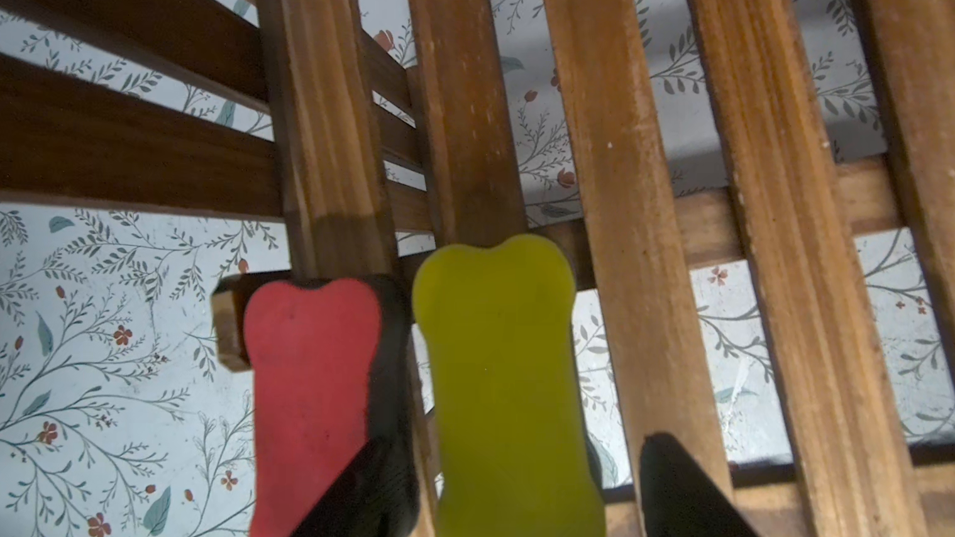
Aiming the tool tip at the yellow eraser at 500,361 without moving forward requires 0.3 cm left and 1.6 cm up.
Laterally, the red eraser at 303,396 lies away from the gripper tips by 5.2 cm left.
